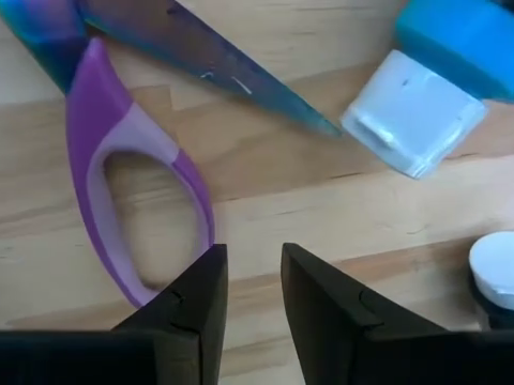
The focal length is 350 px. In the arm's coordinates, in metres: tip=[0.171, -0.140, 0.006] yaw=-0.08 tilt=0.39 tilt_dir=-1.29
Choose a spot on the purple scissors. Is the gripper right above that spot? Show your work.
Purple scissors: at (131, 203)
Spot straight below the gripper: (244, 212)
Gap right in the picture ≈ -0.038 m
Gap up in the picture ≈ 0.011 m
Picture right, in the arm's axes = (cos(yaw), sin(yaw)) = (cos(-0.08), sin(-0.08)) = (0.997, -0.080)
Picture up, in the arm's axes = (-sin(yaw), cos(yaw)) = (0.080, 0.997)
Move = gap right × picture right + gap up × picture up = -0.038 × (0.997, -0.080) + 0.011 × (0.080, 0.997) = (-0.037, 0.014) m
New position = tip + move = (0.171, -0.140) + (-0.037, 0.014) = (0.134, -0.126) m
Length of the move = √((-0.037)² + 0.014²) = 0.040 m
Lined up (within 0.02 m)? 0.040 ≥ 0.02, so no
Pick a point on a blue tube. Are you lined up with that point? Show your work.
Blue tube: at (441, 64)
Spot straight below the gripper: (244, 212)
Gap right in the picture ≈ 0.035 m
Gap up in the picture ≈ 0.060 m
Picture right, in the arm's axes = (cos(yaw), sin(yaw)) = (cos(-0.08), sin(-0.08)) = (0.997, -0.080)
Picture up, in the arm's axes = (-sin(yaw), cos(yaw)) = (0.080, 0.997)
Move = gap right × picture right + gap up × picture up = 0.035 × (0.997, -0.080) + 0.060 × (0.080, 0.997) = (0.040, 0.057) m
New position = tip + move = (0.171, -0.140) + (0.040, 0.057) = (0.211, -0.083) m
Length of the move = √(0.040² + 0.057²) = 0.070 m
Lined up (within 0.02 m)? 0.070 ≥ 0.02, so no
